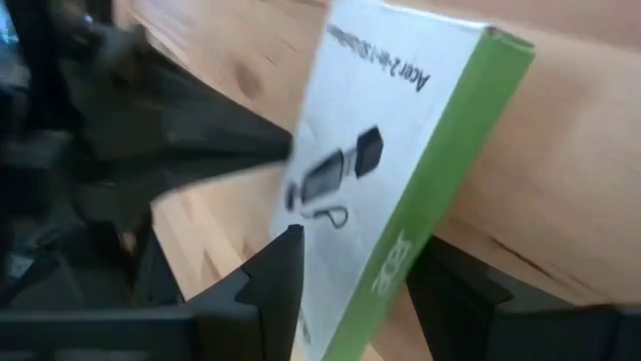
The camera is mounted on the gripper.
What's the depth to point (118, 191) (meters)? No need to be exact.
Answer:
I'd say 0.13 m.
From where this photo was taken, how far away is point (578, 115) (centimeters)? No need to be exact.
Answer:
Roughly 8 cm from the viewpoint.
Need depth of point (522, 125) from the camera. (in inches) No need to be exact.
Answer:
Maybe 4 in.
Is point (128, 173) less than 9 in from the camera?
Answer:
Yes
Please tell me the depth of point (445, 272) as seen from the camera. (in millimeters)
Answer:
74 mm from the camera.
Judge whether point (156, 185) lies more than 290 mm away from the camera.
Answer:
No
